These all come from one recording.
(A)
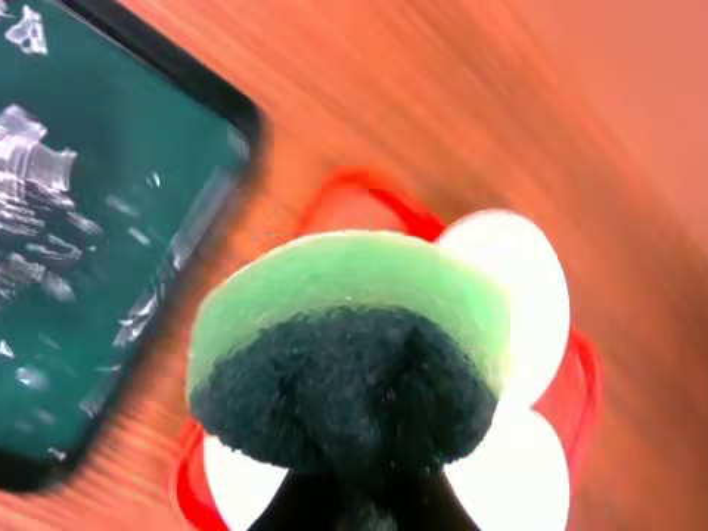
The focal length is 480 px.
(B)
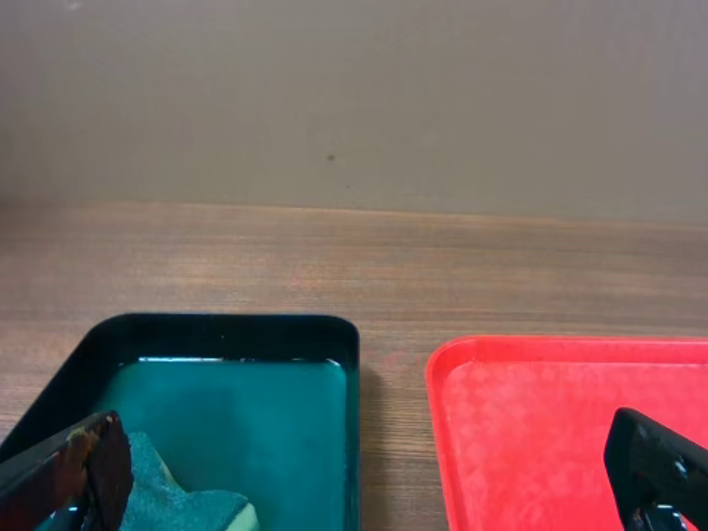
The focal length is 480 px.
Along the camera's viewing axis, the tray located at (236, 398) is 32.6 cm out.
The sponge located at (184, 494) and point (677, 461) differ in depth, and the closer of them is point (677, 461).
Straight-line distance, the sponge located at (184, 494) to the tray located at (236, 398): 9.2 cm.
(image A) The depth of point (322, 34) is 39.2 cm.
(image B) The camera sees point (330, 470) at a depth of 27.9 cm.
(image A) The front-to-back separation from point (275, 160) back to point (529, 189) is 13.2 cm.
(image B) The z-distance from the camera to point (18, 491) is 6.9 cm.
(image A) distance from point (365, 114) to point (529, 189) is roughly 20.5 cm
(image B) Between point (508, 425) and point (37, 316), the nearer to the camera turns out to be point (508, 425).
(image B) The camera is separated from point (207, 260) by 49.7 cm.
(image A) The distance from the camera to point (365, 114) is 40.9 cm.
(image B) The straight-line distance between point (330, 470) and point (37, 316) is 29.7 cm.
